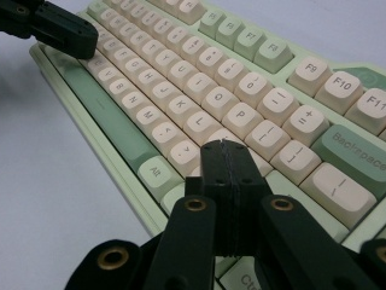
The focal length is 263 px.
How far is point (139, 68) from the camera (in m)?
0.187
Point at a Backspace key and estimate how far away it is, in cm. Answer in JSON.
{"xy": [360, 159], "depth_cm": 11.6}
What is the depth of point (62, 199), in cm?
17.6
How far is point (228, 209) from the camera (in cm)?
7.5
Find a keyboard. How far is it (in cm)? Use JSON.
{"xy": [378, 82], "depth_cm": 14.0}
